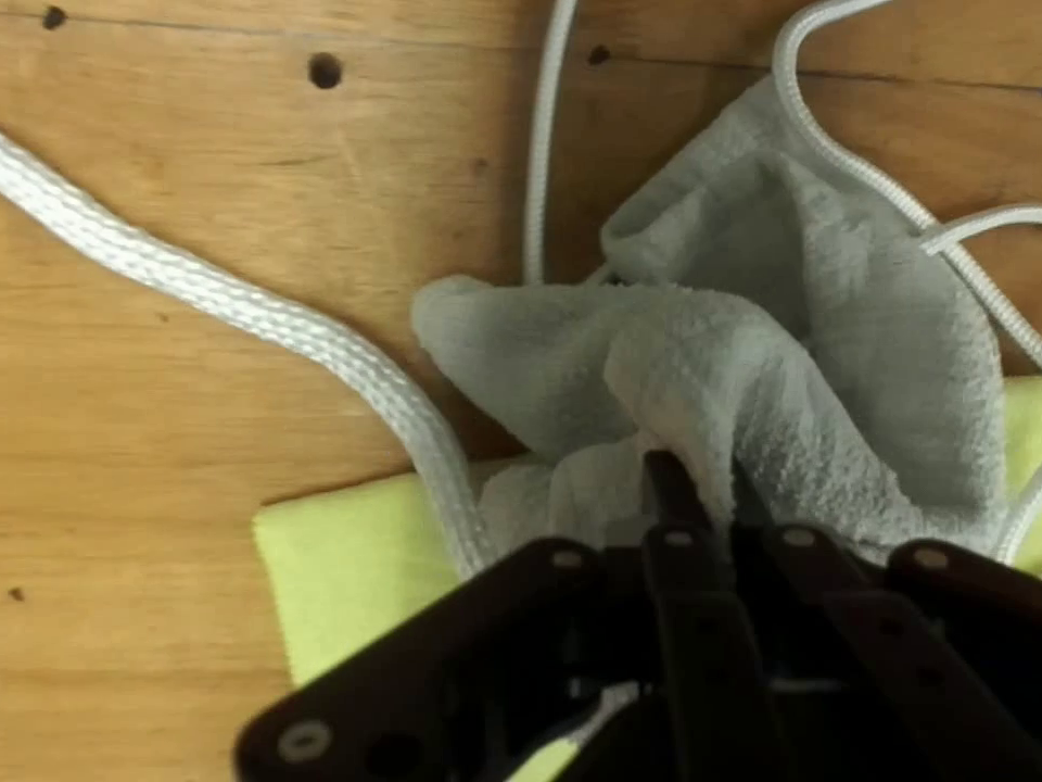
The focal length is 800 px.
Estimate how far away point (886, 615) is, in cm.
10.0
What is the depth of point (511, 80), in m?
0.230
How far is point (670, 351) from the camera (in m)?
0.170
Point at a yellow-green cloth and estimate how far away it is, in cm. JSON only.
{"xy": [351, 544], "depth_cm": 24.2}
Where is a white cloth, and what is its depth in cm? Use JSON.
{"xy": [716, 340], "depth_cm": 17.1}
